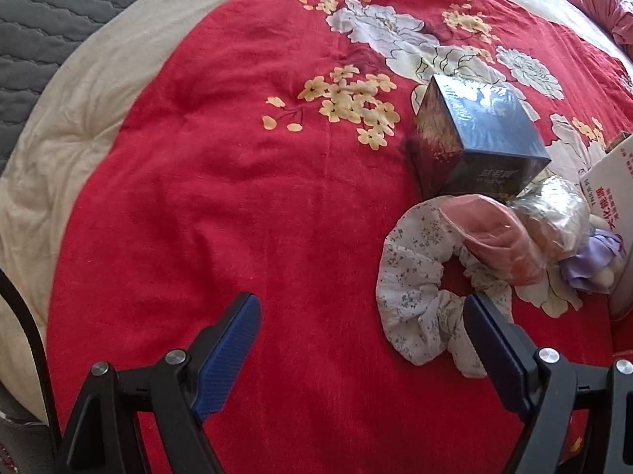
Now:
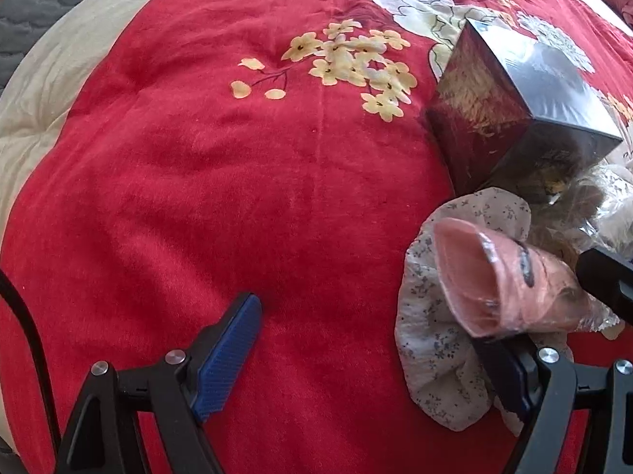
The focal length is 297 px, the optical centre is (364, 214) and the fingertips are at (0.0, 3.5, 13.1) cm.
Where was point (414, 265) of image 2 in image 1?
[389, 245]
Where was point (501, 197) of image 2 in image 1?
[449, 203]
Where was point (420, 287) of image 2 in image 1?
[393, 259]
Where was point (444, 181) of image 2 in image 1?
[415, 191]
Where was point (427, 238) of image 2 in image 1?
[400, 229]
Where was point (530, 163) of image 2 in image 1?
[472, 179]
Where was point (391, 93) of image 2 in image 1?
[379, 127]
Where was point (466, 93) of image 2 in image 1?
[430, 130]
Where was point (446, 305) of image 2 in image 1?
[413, 273]
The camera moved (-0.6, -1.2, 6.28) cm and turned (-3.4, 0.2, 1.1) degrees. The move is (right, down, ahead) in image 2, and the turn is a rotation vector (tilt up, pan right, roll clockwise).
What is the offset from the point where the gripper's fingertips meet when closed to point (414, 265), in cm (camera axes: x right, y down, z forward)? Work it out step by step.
In image 1: (389, 245)
Lens distortion: small
Without the rotation = (389, 245) rotated by (3.4, -0.2, -1.1) degrees = (388, 227)
Disparity in y = 227 − 265 = -38 px
Pixels from centre = 227 − 214 = 13 px
Depth = (focal length × move down − pixels from centre × move ahead) ÷ disparity = (297 × (-1.2) − 13 × 6.28) ÷ (-38) = (-356.4 − 81.64) ÷ (-38) = -438.04 ÷ (-38) = 11.5 cm
Right of the camera = (x − centre x) × depth ÷ focal length = (414 − 364) × 11.5 ÷ 297 = 1.9 cm
Down from the camera = (y − centre y) × depth ÷ focal length = (265 − 214) × 11.5 ÷ 297 = 2.0 cm
From the fingertips = (right, down, depth) − fingertips = (1.9, 2.0, 11.5) − (0.0, 3.5, 13.1) = (1.9, -1.5, -1.6) cm
Between the fingers? no
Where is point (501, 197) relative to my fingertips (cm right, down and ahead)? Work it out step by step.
In image 1: (449, 203)
Lens distortion: too large to triangulate
Depth ≈ 11.9 cm
Right of the camera ≈ 5.9 cm
Down from the camera ≈ -0.7 cm
From the fingertips = (right, down, depth) − fingertips = (5.9, -0.7, 11.9) − (0.0, 3.5, 13.1) = (5.9, -4.2, -1.2) cm
Between the fingers? no
